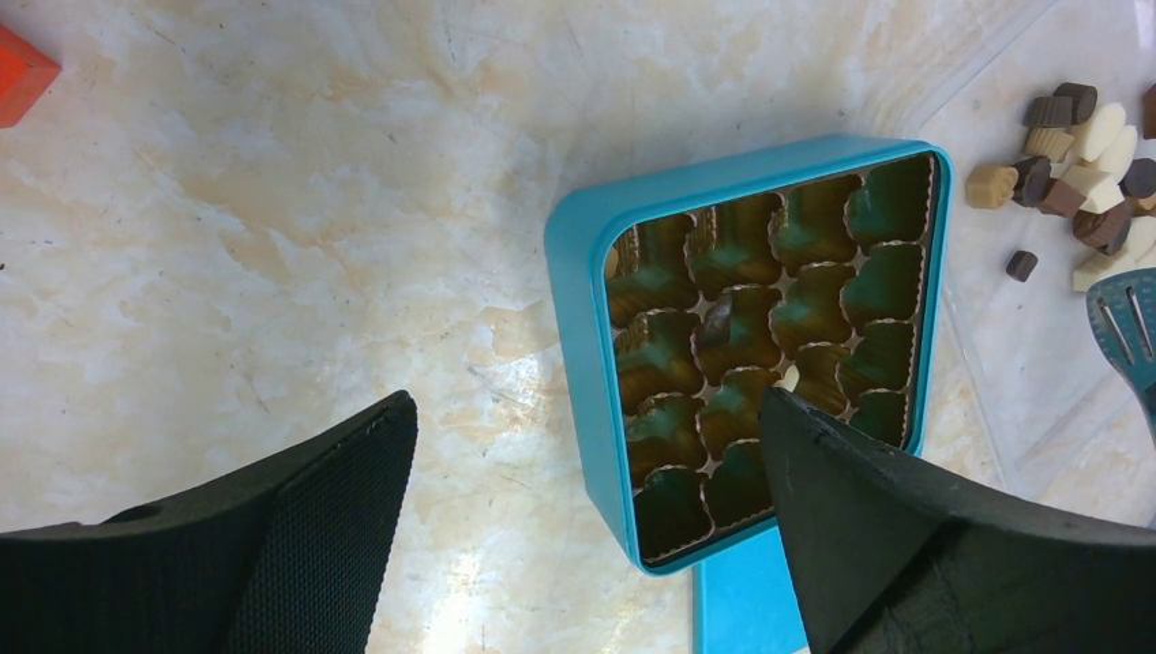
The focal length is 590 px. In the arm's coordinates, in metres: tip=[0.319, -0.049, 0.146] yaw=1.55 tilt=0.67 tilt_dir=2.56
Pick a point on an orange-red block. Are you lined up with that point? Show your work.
Orange-red block: at (30, 71)
Going straight down, the gripper lands at: (473, 286)
Offset right in the image ≈ -0.135 m
Offset up in the image ≈ 0.082 m
Image right, in the arm's axes = (cos(yaw), sin(yaw)) = (cos(1.55), sin(1.55)) = (0.021, 1.000)
Image up, in the arm's axes = (-sin(yaw), cos(yaw)) = (-1.000, 0.021)
Move = offset right × image right + offset up × image up = -0.135 × (0.021, 1.000) + 0.082 × (-1.000, 0.021) = (-0.085, -0.133) m
New position = tip + move = (0.319, -0.049) + (-0.085, -0.133) = (0.234, -0.182) m
Distance to move = √((-0.085)² + (-0.133)²) = 0.158 m
Lined up (within 0.02 m)? 0.158 ≥ 0.02, so no
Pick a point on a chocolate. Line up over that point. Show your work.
Chocolate: at (1081, 94)
Going straight down, the gripper lands at: (473, 286)
Offset right in the image ≈ 0.361 m
Offset up in the image ≈ 0.090 m
Image right, in the arm's axes = (cos(yaw), sin(yaw)) = (cos(1.55), sin(1.55)) = (0.021, 1.000)
Image up, in the arm's axes = (-sin(yaw), cos(yaw)) = (-1.000, 0.021)
Move = offset right × image right + offset up × image up = 0.361 × (0.021, 1.000) + 0.090 × (-1.000, 0.021) = (-0.082, 0.363) m
New position = tip + move = (0.319, -0.049) + (-0.082, 0.363) = (0.237, 0.314) m
Distance to move = √((-0.082)² + 0.363²) = 0.372 m
Lined up before the move (within 0.02 m)? 0.372 ≥ 0.02, so no
